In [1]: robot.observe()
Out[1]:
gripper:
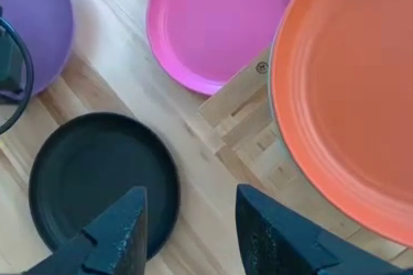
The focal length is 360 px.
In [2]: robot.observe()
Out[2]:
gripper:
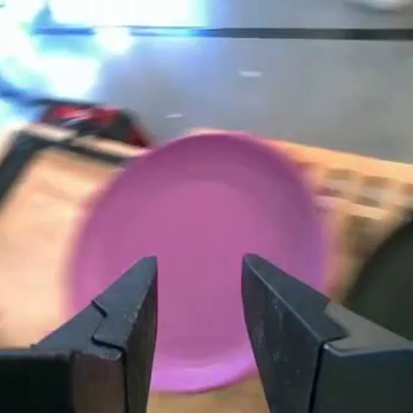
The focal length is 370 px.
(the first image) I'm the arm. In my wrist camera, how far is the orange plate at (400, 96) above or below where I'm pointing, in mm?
Moving 7mm up aligns it.
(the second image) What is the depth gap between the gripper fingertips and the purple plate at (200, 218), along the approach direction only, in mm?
About 173mm, forward only.
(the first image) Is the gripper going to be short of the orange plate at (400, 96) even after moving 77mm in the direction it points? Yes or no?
Yes.
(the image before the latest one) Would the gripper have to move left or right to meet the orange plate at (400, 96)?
Right, judging by the image.
